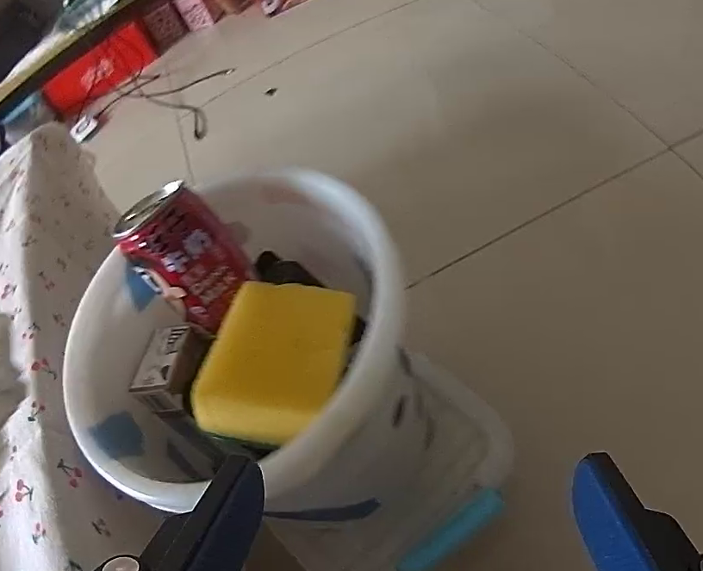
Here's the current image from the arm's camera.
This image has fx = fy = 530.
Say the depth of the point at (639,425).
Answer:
About 0.427 m.
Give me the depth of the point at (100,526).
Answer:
About 0.219 m.
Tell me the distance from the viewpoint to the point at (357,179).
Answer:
Somewhere near 0.696 m.
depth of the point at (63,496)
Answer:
Roughly 0.215 m from the viewpoint.
